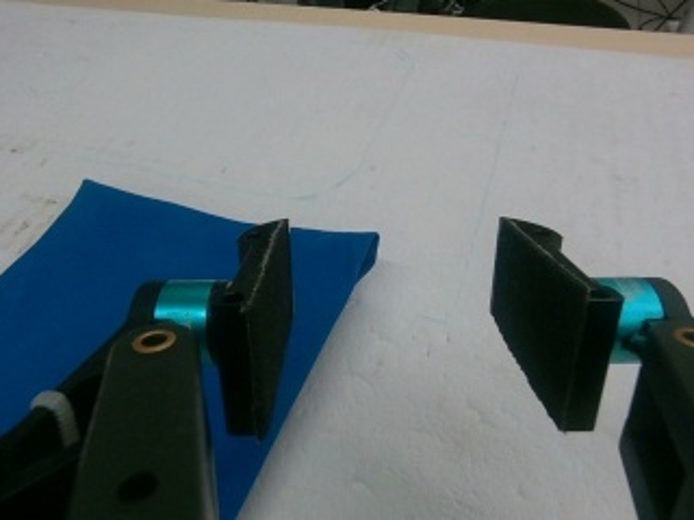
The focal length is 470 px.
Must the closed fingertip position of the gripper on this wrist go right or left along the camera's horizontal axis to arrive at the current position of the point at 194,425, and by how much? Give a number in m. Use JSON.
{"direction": "left", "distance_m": 0.027}

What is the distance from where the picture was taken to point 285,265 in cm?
10.8

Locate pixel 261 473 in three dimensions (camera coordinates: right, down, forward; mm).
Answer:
(-30, 74, 163)

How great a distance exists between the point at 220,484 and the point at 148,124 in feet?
0.81

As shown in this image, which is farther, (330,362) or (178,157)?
(178,157)

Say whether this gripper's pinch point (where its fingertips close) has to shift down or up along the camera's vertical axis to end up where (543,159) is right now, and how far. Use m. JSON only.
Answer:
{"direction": "up", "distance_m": 0.061}

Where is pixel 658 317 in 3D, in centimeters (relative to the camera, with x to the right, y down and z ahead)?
(5.2, 1.0, 7.8)

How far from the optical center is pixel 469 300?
0.661 ft

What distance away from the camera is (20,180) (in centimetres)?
28.7

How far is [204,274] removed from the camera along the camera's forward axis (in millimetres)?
214

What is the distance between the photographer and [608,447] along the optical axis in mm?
157

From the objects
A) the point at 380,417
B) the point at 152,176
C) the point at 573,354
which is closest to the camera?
the point at 573,354

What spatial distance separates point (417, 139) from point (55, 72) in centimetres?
31.1

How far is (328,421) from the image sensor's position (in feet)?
0.57

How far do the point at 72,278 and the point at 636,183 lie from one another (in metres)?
0.28

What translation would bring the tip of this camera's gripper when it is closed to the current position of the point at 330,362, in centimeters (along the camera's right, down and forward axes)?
(-1.5, 3.5, 7.6)

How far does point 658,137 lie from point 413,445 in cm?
22.2

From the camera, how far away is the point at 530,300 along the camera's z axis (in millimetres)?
94

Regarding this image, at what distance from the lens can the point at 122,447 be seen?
0.170 feet

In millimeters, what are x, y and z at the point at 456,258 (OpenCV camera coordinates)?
(50, -1, 217)

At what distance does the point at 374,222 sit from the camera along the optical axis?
0.24 meters

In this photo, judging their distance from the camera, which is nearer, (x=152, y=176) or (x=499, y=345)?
(x=499, y=345)

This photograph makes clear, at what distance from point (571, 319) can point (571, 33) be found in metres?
0.34

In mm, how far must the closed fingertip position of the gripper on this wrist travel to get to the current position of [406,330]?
86

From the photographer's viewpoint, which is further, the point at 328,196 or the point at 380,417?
the point at 328,196

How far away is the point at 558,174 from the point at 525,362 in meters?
0.18

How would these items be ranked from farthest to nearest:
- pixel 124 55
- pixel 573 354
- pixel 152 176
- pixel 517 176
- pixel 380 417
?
pixel 124 55
pixel 152 176
pixel 517 176
pixel 380 417
pixel 573 354
